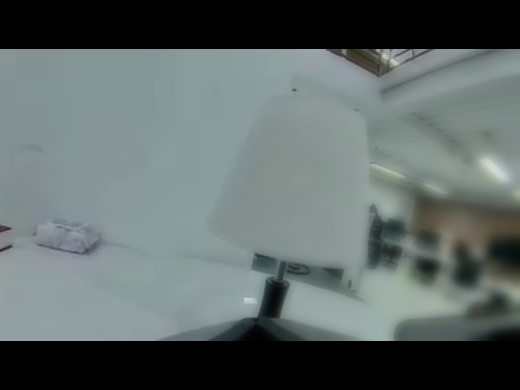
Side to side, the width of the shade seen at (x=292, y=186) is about 0.154 metres.
